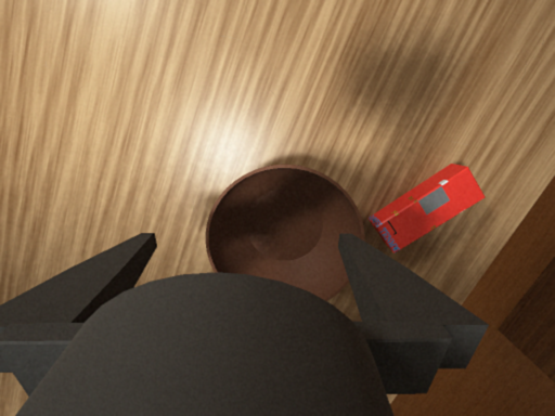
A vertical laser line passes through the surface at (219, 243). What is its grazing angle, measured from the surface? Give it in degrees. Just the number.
23

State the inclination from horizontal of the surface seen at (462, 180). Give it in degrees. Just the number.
1

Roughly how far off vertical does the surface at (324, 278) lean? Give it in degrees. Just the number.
27

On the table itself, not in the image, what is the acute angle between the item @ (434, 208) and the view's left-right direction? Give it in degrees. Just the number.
37

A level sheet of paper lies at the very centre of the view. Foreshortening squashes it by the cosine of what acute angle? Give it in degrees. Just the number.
16

